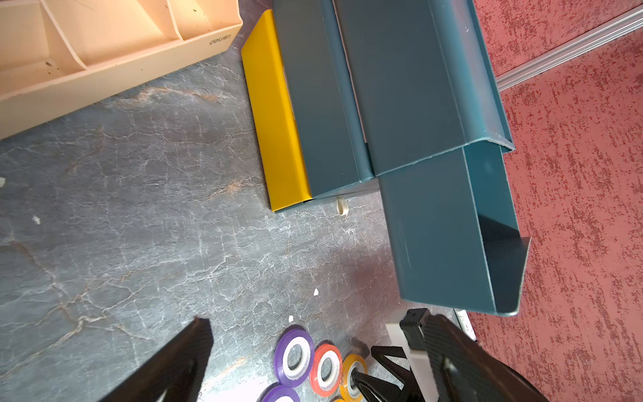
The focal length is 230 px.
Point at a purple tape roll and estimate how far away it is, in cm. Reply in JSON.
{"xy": [291, 377], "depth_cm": 25.4}
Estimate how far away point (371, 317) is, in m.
0.374
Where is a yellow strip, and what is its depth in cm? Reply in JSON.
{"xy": [280, 147], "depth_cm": 24.9}
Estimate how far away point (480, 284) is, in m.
0.131
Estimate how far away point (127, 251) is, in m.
0.184
